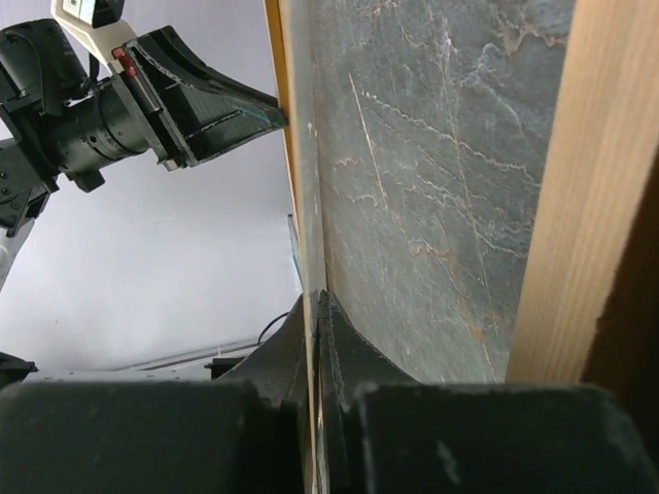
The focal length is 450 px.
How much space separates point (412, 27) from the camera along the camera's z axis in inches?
5.34

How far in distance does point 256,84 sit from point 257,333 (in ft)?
1.639

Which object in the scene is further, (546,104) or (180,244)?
(180,244)

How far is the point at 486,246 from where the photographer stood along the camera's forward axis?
119 mm

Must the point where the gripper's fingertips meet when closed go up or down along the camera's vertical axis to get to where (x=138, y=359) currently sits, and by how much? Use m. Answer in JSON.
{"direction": "down", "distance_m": 0.203}

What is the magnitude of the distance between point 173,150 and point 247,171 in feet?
1.125

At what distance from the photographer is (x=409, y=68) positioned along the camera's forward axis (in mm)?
144

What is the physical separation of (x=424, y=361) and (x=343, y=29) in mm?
155

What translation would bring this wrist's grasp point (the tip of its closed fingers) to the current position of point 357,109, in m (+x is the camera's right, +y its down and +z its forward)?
(0.017, -0.083, 0.062)

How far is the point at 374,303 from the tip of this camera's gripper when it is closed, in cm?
11.9

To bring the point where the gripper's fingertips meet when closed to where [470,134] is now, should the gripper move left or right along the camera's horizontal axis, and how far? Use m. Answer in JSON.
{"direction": "right", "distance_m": 0.040}

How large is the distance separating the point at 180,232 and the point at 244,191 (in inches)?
4.98

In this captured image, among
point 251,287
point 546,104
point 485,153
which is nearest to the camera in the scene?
point 546,104

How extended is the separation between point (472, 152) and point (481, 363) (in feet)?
0.212

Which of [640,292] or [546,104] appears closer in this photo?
[640,292]

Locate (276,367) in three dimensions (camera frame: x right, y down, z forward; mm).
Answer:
(-10, 23, 83)

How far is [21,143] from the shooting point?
354mm

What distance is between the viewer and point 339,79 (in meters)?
0.235

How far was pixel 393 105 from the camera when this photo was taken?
0.540ft

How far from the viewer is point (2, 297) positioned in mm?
711

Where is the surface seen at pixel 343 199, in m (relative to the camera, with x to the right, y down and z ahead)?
(0.009, -0.031, 0.286)

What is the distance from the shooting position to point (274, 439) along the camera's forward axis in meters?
0.046

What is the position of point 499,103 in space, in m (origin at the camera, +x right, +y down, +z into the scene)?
(0.038, -0.032, 0.100)

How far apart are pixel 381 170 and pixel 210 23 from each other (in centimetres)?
46.6

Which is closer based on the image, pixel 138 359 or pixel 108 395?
pixel 108 395

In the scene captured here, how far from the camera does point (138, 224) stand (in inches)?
27.50

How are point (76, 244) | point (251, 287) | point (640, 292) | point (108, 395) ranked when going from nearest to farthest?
point (108, 395)
point (640, 292)
point (76, 244)
point (251, 287)
